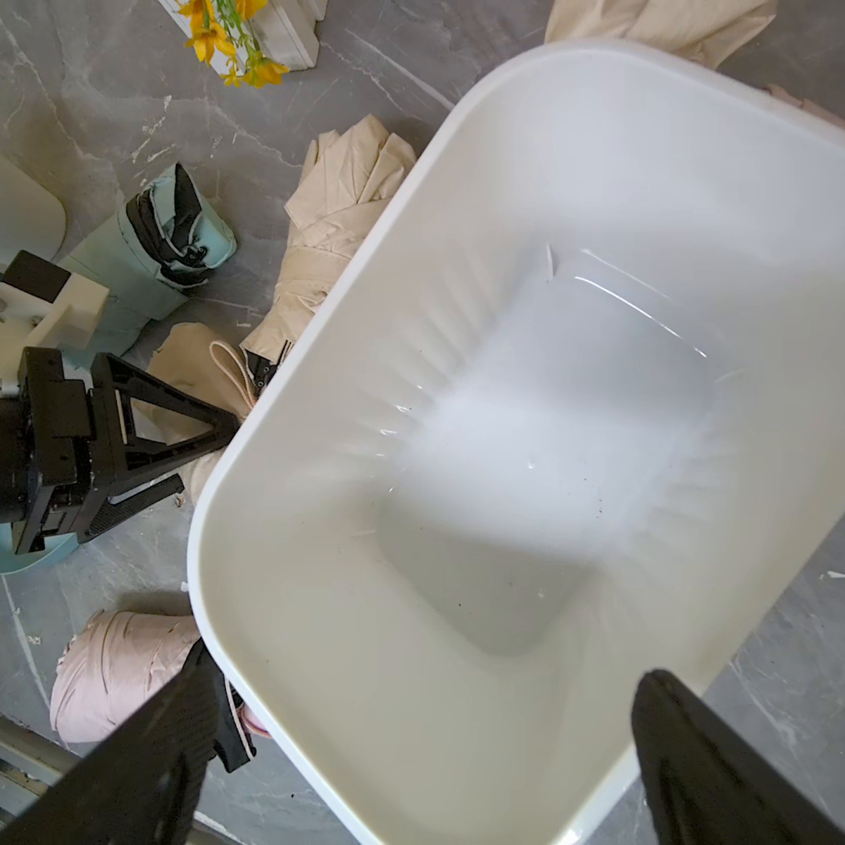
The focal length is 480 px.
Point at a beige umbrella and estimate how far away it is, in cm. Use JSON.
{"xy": [181, 355], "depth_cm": 30.5}
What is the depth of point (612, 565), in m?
0.263
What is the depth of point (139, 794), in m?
0.073
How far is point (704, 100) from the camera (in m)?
0.155
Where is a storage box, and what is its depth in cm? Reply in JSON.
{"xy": [748, 182], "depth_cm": 16.5}
